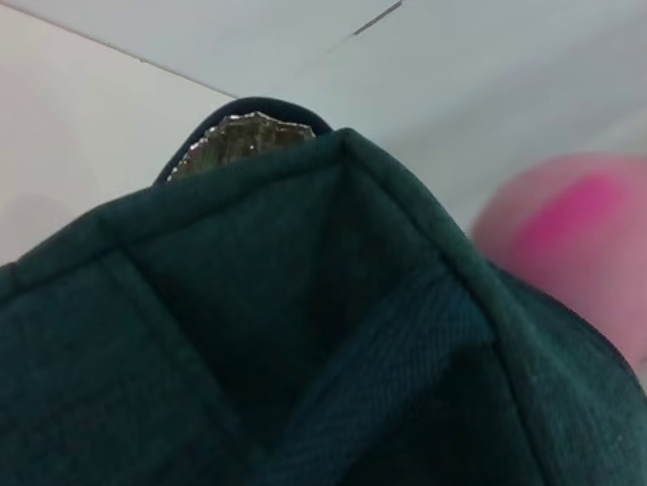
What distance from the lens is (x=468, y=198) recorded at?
120.6 centimetres

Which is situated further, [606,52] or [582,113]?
[582,113]

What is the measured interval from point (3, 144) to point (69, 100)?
2.92 inches

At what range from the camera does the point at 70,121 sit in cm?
45.5

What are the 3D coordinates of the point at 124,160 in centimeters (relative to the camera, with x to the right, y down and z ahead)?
(-11.0, -4.6, 48.3)

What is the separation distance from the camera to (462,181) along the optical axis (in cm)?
111.9

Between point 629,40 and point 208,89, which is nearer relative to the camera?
point 208,89

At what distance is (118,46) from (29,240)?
19.6 centimetres

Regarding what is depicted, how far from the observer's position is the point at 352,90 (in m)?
0.721

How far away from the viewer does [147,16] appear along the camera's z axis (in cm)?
51.4

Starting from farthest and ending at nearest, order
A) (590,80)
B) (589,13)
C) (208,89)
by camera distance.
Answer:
(590,80) → (589,13) → (208,89)

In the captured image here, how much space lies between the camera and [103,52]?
0.524 metres

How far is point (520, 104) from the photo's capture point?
922 mm

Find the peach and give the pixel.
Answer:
(603,238)

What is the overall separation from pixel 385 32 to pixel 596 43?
29.4 centimetres

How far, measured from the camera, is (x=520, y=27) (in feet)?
2.396

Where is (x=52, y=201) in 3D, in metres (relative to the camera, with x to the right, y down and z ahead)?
(-0.125, -0.019, 0.408)

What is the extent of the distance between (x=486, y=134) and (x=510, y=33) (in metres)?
0.244
